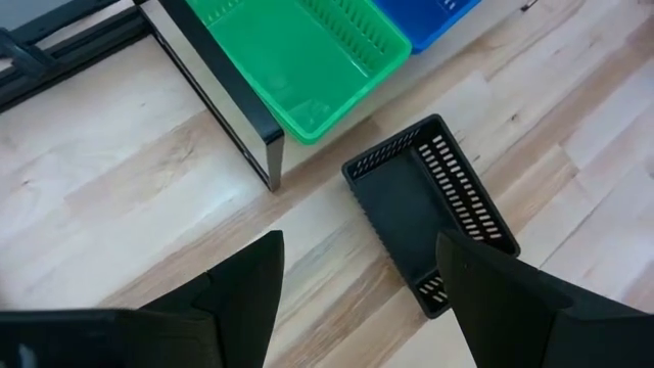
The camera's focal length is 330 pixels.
If this image were displayed normally, would the part of the black basket near (429,209) show up on the right or left half?
1: left
2: right
2
If a spotlight crossed the photo starting at the left edge, would it light the black basket near (429,209) after or before lighting the centre?
1: after
2: before
1
